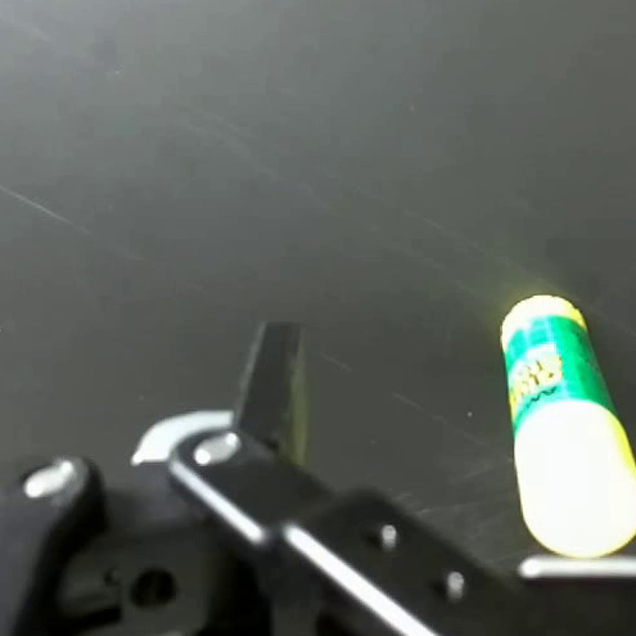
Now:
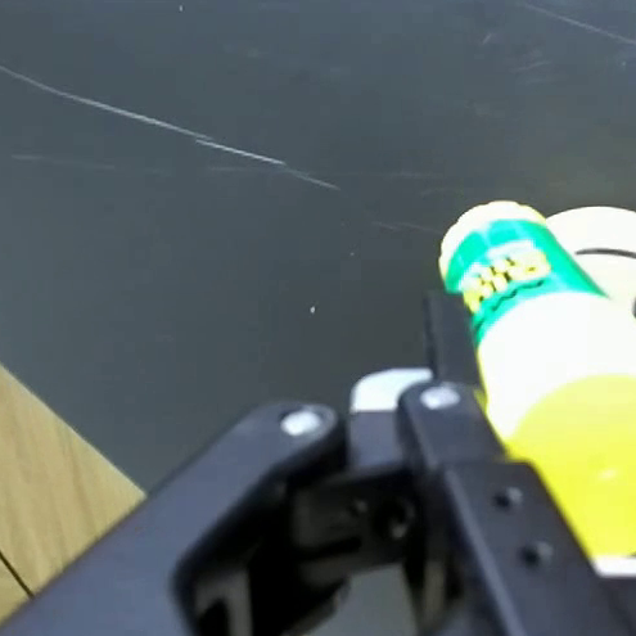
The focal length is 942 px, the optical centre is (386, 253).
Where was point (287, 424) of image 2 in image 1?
on the gripper
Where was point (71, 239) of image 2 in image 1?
out of view
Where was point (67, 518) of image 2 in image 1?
out of view
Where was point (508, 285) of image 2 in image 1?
moved
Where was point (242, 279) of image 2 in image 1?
out of view
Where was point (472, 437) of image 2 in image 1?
on the gripper
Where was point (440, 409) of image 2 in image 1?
on the gripper
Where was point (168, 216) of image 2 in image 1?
out of view
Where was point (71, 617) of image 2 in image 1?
on the gripper
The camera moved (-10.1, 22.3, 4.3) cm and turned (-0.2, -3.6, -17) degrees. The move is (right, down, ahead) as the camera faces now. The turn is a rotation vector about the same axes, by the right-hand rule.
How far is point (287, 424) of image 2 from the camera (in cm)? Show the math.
Same point in image 1: it moves with the camera, so can't triangulate
Estimated depth ≈ 11.8 cm
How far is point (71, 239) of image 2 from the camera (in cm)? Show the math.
Same point in image 1: out of view, so can't triangulate
Estimated depth ≈ 41.4 cm
